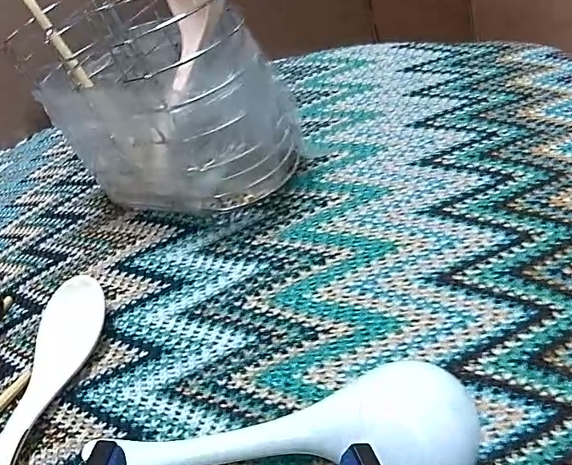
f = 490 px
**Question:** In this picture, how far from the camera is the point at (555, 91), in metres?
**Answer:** Roughly 0.288 metres.

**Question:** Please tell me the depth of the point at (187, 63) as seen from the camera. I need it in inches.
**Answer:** It's 8.5 inches away.

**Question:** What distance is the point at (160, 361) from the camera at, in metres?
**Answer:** I'd say 0.207 metres.

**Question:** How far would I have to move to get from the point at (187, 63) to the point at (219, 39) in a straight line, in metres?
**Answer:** Close to 0.020 metres.

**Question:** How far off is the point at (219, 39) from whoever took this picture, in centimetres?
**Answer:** It's about 22.0 centimetres away.

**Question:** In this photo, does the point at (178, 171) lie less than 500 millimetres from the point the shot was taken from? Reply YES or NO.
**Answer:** YES

